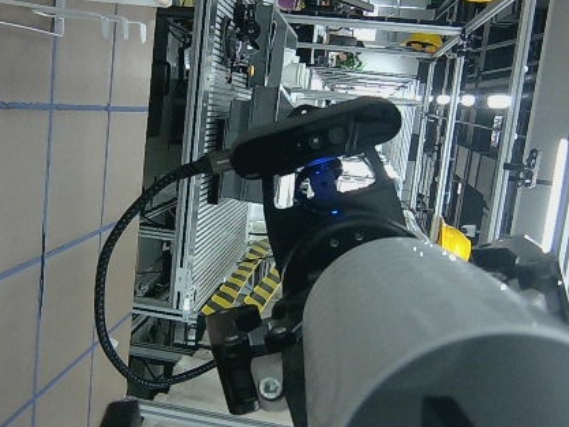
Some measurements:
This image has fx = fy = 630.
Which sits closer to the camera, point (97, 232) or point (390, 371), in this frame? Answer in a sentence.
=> Weighing point (97, 232) against point (390, 371) for camera distance, the nearer is point (390, 371).
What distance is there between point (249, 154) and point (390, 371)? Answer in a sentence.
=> Between point (249, 154) and point (390, 371), the distance is 186 mm.
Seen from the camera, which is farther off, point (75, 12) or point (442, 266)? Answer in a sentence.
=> Of point (75, 12) and point (442, 266), the more remote from the camera is point (75, 12).
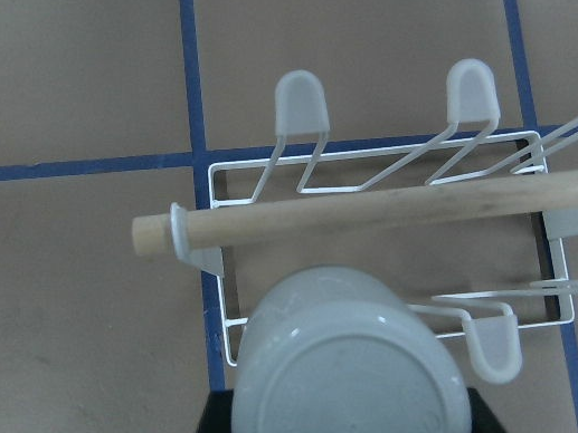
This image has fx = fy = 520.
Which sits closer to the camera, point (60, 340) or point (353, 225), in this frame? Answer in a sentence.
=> Weighing point (60, 340) against point (353, 225) for camera distance, the nearer is point (353, 225).
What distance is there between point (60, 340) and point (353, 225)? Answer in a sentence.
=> Between point (60, 340) and point (353, 225), the distance is 243 mm.
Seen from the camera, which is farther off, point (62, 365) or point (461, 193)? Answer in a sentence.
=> Of point (62, 365) and point (461, 193), the more remote from the camera is point (62, 365).
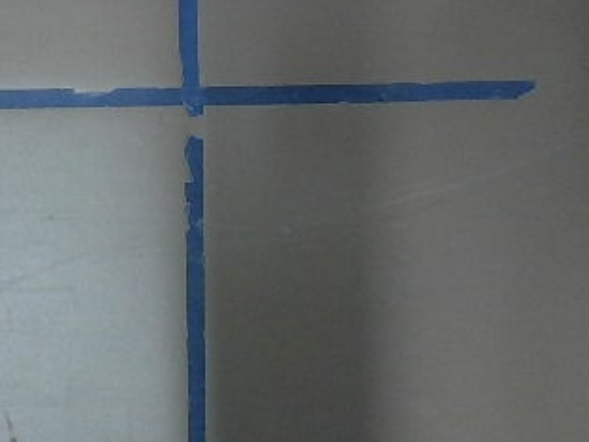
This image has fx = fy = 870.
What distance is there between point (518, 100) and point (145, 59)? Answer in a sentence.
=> Between point (518, 100) and point (145, 59), the distance is 205 mm.
